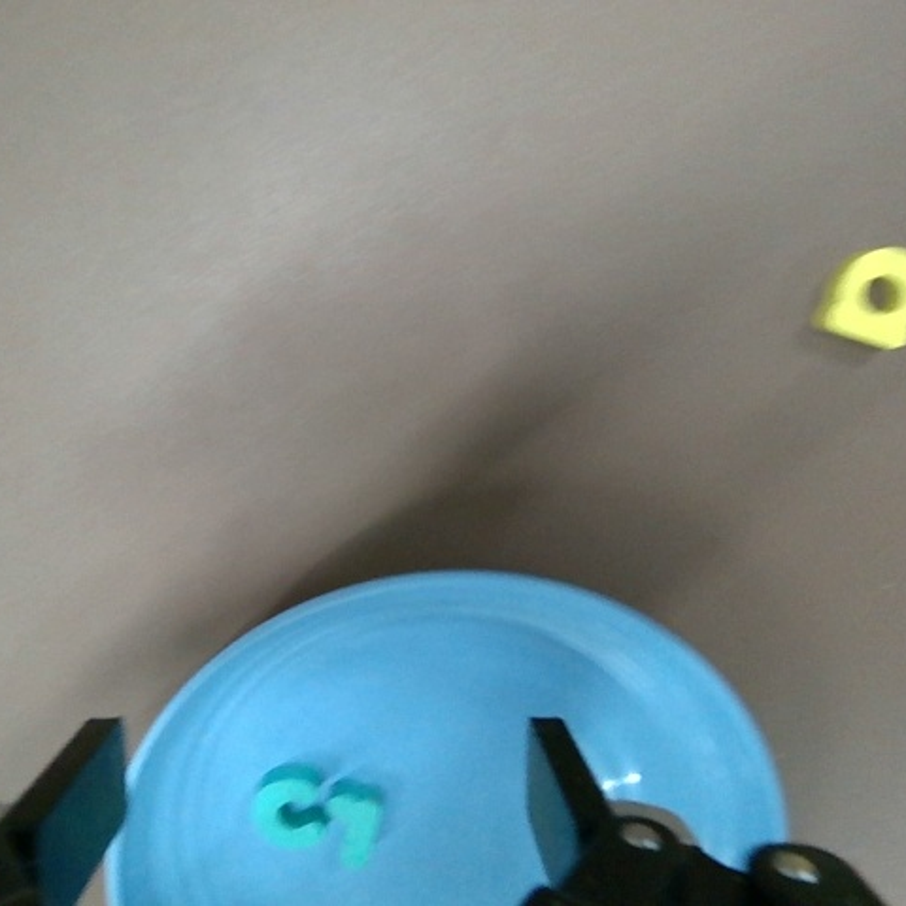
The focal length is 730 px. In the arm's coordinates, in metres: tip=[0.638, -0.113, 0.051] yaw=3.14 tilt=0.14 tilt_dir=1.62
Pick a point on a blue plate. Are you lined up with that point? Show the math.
Blue plate: at (402, 684)
Spot straight below the gripper: (336, 639)
Gap right in the picture: about 0.019 m
Gap up in the picture: about -0.017 m
Picture right, in the arm's axes = (cos(yaw), sin(yaw)) = (cos(3.14), sin(3.14)) = (-1.000, 0.002)
Picture up, in the arm's axes = (-sin(yaw), cos(yaw)) = (-0.002, -1.000)
Move = gap right * picture right + gap up * picture up = 0.019 * (-1.000, 0.002) + (-0.017) * (-0.002, -1.000) = (-0.019, 0.017) m
New position = tip + move = (0.638, -0.113) + (-0.019, 0.017) = (0.619, -0.096) m
Length of the move = sqrt((-0.019)^2 + 0.017^2) = 0.025 m
Lined up (within 0.02 m)? 0.025 >= 0.02, so no
